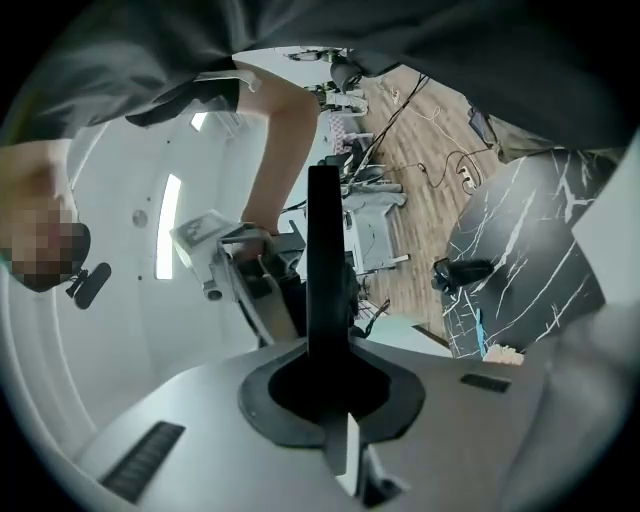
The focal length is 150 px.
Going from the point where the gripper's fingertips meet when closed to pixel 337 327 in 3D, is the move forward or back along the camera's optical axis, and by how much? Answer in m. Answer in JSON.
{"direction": "back", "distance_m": 0.036}

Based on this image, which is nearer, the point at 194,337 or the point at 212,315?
the point at 194,337

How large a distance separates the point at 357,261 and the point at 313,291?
237.8 centimetres

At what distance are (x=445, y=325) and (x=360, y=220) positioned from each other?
196.0 centimetres

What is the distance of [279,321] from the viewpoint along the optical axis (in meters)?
0.136

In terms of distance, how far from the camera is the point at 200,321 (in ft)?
6.327

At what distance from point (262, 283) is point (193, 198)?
299.6cm

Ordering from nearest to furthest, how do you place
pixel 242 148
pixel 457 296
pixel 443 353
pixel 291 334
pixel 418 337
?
pixel 291 334, pixel 457 296, pixel 443 353, pixel 418 337, pixel 242 148

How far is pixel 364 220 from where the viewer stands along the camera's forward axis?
2289mm

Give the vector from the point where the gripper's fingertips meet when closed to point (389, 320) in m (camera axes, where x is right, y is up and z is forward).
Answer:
(1.005, -0.893, 2.022)

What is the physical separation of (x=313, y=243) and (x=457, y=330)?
72.4 centimetres

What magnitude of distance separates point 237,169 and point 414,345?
4208mm

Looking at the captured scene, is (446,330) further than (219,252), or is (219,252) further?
(446,330)

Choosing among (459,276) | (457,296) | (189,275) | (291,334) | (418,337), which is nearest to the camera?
(291,334)

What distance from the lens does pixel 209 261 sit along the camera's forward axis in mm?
141

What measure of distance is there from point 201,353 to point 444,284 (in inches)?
111.55

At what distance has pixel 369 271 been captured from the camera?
7.573 feet

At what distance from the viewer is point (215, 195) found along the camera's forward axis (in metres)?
2.460

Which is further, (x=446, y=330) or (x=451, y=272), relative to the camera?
(x=446, y=330)

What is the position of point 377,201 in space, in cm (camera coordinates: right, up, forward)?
(78.4, 84.5, 205.8)

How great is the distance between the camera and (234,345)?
2030 mm

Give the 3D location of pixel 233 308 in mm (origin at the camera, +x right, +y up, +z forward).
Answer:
(-1637, -896, 2436)

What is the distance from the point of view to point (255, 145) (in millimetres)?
2753

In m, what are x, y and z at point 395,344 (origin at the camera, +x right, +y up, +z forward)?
(0.812, -0.968, 1.487)

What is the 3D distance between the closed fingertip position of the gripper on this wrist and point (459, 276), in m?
0.400

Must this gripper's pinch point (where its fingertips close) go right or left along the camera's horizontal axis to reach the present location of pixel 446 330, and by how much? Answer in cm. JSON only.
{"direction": "right", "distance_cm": 53.6}

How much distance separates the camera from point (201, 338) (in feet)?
6.082
